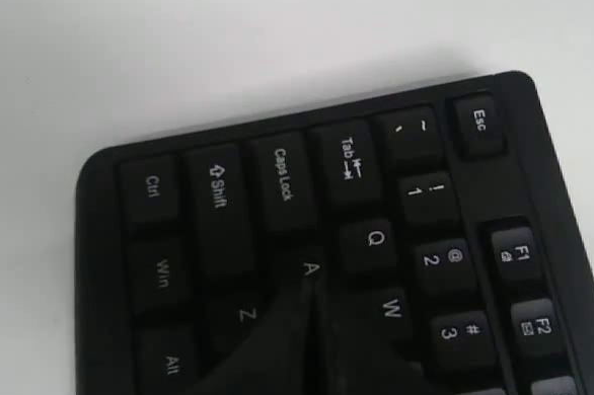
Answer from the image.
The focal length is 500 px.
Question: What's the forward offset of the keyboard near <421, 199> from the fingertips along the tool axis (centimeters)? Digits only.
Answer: 2.7

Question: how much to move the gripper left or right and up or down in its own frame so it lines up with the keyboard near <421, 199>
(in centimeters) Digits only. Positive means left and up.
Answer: -3.0, 2.6

